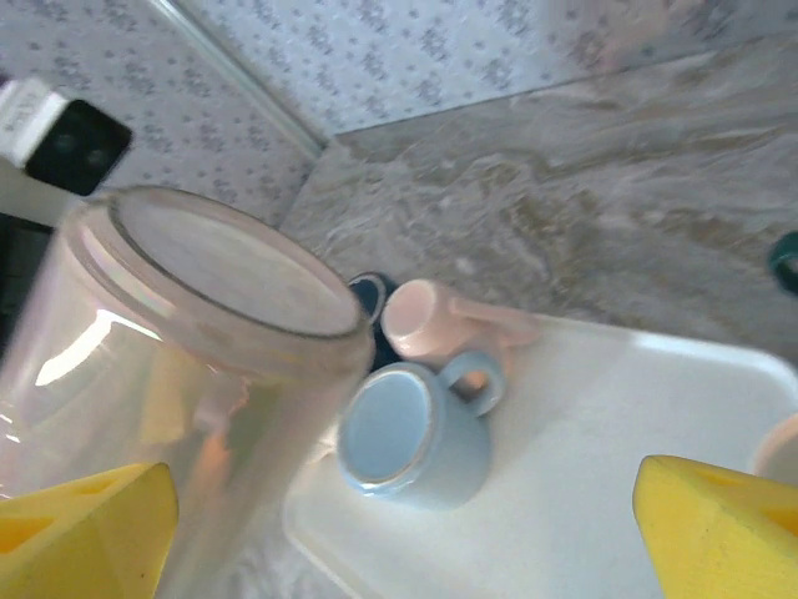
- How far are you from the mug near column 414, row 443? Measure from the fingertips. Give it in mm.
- 253 millimetres.
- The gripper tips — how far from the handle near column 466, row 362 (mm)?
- 277 millimetres.
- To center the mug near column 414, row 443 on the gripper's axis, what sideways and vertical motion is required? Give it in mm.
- 9 millimetres to the right / 162 millimetres down.
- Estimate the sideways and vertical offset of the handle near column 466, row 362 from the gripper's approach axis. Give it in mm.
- 50 millimetres to the right / 127 millimetres down.
